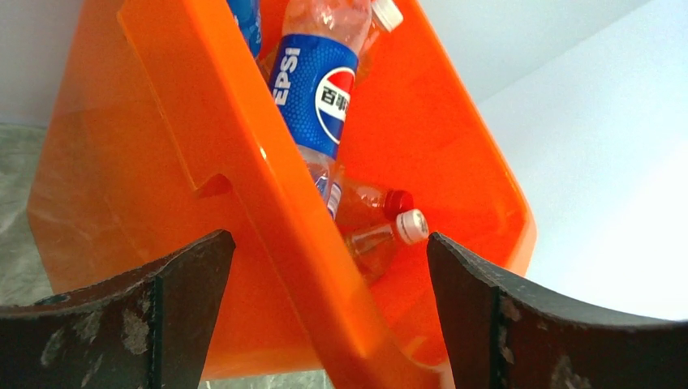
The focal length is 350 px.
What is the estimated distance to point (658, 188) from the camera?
2.129 ft

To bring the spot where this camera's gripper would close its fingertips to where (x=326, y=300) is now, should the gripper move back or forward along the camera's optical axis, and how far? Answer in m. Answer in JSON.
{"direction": "back", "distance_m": 0.032}

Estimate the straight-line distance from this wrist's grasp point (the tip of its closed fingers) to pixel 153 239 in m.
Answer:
0.100

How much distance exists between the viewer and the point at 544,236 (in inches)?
30.21

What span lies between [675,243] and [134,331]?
2.834 feet

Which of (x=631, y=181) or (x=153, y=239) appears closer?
(x=153, y=239)

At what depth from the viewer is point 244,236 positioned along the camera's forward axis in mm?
142

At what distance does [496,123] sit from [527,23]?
0.872ft

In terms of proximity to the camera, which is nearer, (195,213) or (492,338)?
(492,338)

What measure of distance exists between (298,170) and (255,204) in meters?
0.020

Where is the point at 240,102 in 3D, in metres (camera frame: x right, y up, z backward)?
(-0.036, 0.033, -0.122)

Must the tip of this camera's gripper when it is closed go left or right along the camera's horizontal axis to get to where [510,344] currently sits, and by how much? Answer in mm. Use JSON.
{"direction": "right", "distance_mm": 43}

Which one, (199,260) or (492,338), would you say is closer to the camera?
(492,338)

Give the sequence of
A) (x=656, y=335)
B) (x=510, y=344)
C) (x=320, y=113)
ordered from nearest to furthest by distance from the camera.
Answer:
(x=656, y=335) → (x=510, y=344) → (x=320, y=113)

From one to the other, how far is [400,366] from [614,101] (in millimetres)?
800

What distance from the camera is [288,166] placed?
12.6cm

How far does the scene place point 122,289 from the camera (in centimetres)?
8.2

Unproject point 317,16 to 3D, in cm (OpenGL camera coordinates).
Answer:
(-1.7, 12.0, -23.1)

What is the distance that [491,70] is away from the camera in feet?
2.317

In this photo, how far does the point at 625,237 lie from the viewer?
2.230 ft

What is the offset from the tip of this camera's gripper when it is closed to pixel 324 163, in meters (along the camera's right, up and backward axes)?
(-0.006, 0.039, -0.078)

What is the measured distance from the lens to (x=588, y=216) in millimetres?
717

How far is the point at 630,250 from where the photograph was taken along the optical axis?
675 millimetres

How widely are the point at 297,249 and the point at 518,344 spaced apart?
0.234 feet

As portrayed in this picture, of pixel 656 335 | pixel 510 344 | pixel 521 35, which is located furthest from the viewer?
pixel 521 35

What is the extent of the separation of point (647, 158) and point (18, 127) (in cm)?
97.6

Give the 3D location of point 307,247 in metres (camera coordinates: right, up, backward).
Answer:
(-0.012, -0.017, -0.119)
